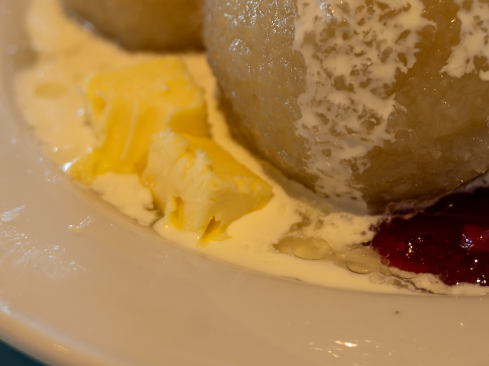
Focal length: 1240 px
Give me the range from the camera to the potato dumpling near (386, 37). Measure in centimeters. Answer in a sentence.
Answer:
The camera is separated from the potato dumpling near (386, 37) by 22.0 centimeters.
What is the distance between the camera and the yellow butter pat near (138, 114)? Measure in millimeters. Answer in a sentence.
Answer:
The camera sees the yellow butter pat near (138, 114) at a depth of 239 millimeters.
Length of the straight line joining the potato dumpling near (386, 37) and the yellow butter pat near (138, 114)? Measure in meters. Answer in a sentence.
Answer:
The Euclidean distance from the potato dumpling near (386, 37) to the yellow butter pat near (138, 114) measures 0.052 meters.
